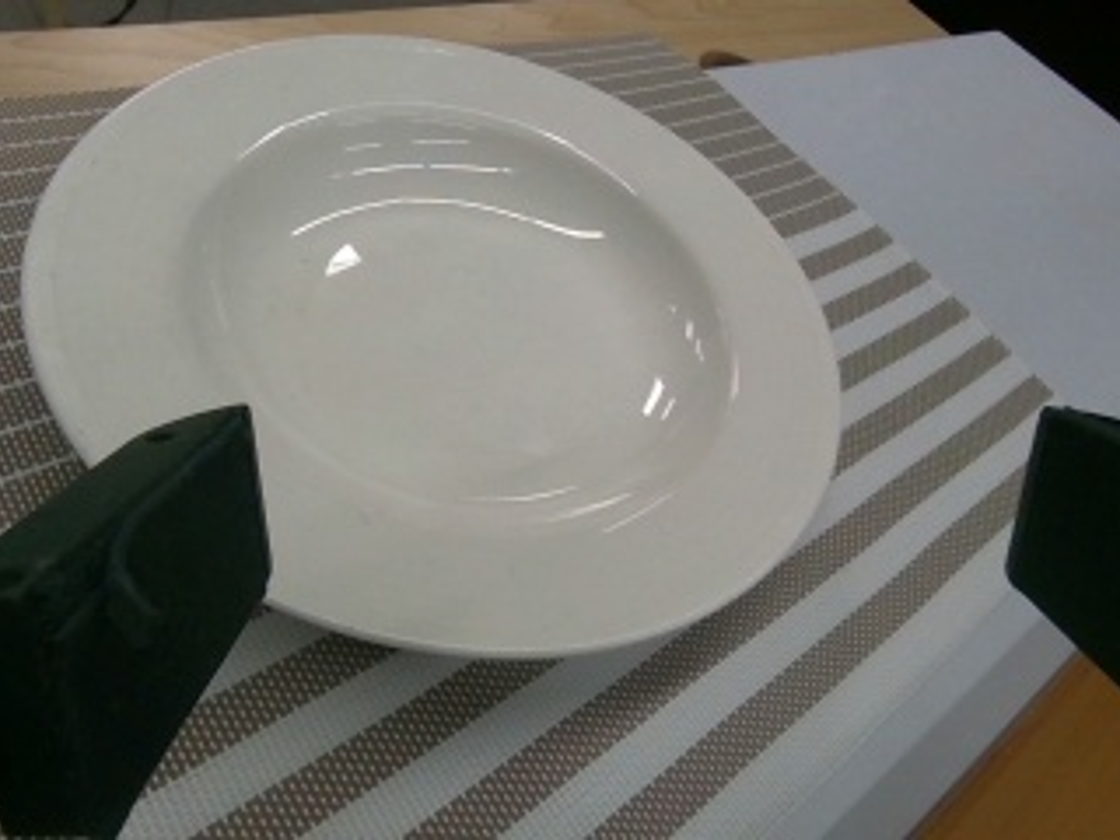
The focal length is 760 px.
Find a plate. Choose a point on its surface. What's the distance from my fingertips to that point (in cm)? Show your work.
Where the fingertips would meet: at (624, 433), depth: about 11.2 cm
Plate: at (379, 236), depth: about 23.9 cm
Ahead = object depth - fingertip depth = 23.9 - 11.2 = 12.7 cm
Right of the fingertips: about -6.6 cm
Down from the fingertips: about -6.0 cm
Total distance = sqrt(ahead^2 + right^2 + down^2) = sqrt(12.7^2 + (-6.6)^2 + (-6.0)^2) = 15.5 cm
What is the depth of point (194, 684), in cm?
7.5
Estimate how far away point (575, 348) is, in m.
0.24
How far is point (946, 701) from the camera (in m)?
0.21
